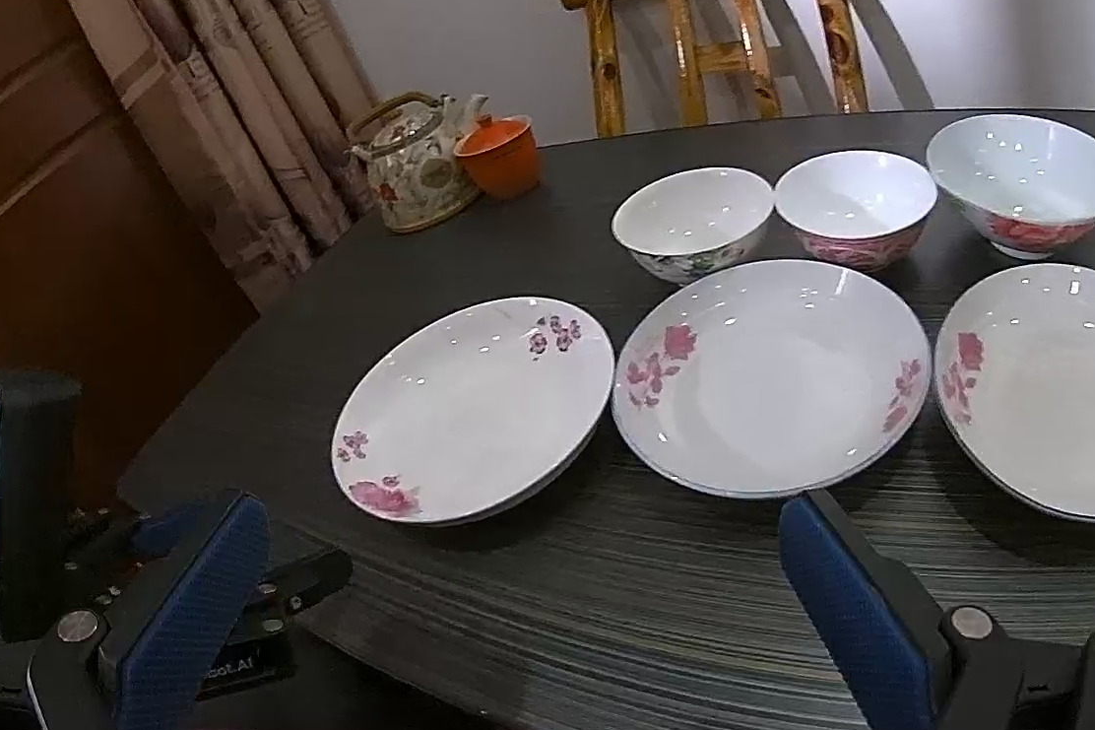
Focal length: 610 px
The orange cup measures 0.076 metres across.
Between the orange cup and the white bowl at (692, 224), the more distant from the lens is the orange cup.
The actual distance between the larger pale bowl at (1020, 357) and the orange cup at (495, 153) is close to 0.483 metres.
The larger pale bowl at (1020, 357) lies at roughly 0.244 metres from the camera.
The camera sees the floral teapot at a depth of 0.617 metres.
